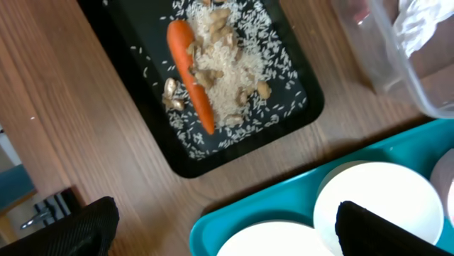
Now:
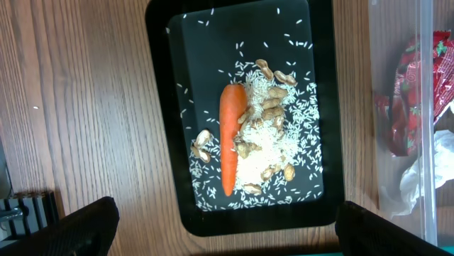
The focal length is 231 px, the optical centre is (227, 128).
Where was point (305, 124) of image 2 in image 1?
[260, 34]
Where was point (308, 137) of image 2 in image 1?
[269, 46]
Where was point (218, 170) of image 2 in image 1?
[195, 114]
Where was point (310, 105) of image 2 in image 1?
[257, 13]
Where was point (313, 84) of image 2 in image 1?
out of view
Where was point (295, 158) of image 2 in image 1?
[264, 72]
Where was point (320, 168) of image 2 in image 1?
[294, 74]
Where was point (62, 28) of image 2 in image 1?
[26, 40]
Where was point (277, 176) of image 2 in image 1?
[254, 98]
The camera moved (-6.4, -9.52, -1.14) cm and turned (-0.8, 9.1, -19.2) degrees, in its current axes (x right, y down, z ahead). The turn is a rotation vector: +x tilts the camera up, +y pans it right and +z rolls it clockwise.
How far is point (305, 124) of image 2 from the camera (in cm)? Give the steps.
Match in image 1: (260, 34)
Lens distortion: small
Without the rotation = (260, 34) rotated by (0.8, -9.1, 19.2) degrees = (253, 42)
Disparity in y = 42 - 124 = -82 px
Pixels from centre = 42 - 128 = -86 px
Depth = (focal length * move down - pixels from centre * move ahead) / disparity = (231 * (-9.52) - (-86) * (-1.14)) / (-82) = (-2199.12 - 98.04) / (-82) = -2297.16 / (-82) = 28.0 cm
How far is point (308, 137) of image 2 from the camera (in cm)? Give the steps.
Match in image 1: (269, 46)
Lens distortion: small
Without the rotation = (269, 46) rotated by (0.8, -9.1, 19.2) degrees = (257, 57)
Disparity in y = 57 - 137 = -80 px
Pixels from centre = 57 - 128 = -71 px
Depth = (focal length * move down - pixels from centre * move ahead) / disparity = (231 * (-9.52) - (-71) * (-1.14)) / (-80) = (-2199.12 - 80.94) / (-80) = -2280.06 / (-80) = 28.5 cm
